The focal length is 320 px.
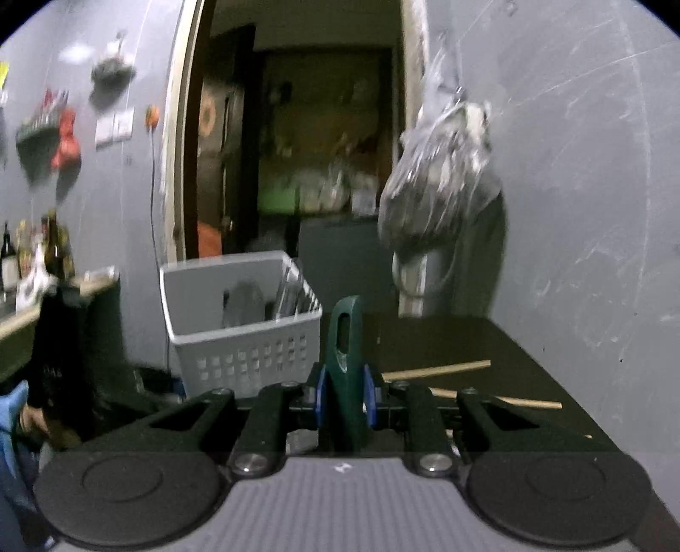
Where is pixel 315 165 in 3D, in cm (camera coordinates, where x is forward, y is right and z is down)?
(194.4, -19.8, -85.7)

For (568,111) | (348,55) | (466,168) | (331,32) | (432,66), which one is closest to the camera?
(568,111)

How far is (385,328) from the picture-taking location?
1.856 ft

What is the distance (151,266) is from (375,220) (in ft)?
2.75

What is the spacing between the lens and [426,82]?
66.8 centimetres

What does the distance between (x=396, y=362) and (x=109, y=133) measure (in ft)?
3.57

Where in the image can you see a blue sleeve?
[12, 407]

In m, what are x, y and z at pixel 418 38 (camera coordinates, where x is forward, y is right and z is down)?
(0.663, 0.212, -0.742)

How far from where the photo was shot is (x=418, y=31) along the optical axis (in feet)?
2.16

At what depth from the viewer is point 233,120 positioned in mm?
1417

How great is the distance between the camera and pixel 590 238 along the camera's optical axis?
12.25 inches

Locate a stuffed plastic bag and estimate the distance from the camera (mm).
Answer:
(437,187), 512 mm

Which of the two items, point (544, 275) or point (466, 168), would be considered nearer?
point (544, 275)

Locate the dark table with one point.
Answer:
(446,339)

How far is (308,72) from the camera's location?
175.5cm

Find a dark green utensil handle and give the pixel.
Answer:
(345, 339)

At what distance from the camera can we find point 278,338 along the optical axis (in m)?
0.22

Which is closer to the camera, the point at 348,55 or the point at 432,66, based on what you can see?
the point at 432,66

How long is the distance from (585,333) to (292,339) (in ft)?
1.20

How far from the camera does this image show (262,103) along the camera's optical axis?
177.5cm

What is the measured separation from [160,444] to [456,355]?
0.47 metres
